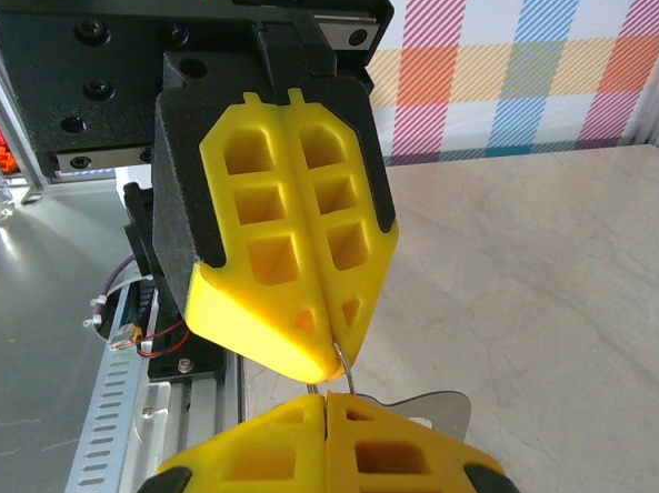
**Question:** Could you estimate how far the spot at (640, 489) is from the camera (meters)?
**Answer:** Roughly 0.324m

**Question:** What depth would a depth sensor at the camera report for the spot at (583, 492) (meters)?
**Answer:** Roughly 0.321m

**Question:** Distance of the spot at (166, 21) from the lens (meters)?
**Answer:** Roughly 0.092m

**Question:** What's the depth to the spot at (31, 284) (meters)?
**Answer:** Roughly 0.487m

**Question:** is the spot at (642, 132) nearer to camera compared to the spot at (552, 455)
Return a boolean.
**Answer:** False

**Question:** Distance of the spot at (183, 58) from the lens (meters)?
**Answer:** Roughly 0.094m

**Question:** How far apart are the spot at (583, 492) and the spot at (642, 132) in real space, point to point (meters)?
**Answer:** Roughly 0.725m

